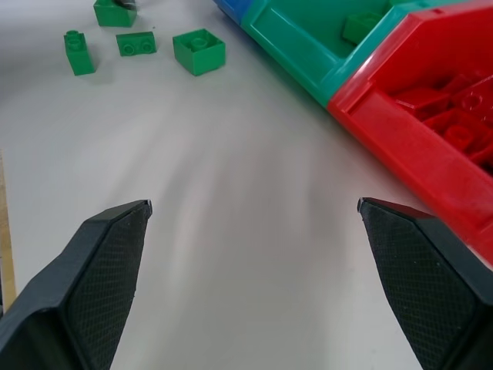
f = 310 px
Input: Left or right: which way does the square block seen at <110, 15> travel to reach the small green block seen at <199, 50> in this shot?
Output: right
Input: Is the width of the small green block seen at <199, 50> larger than 2 centimeters? True or false?
Output: true
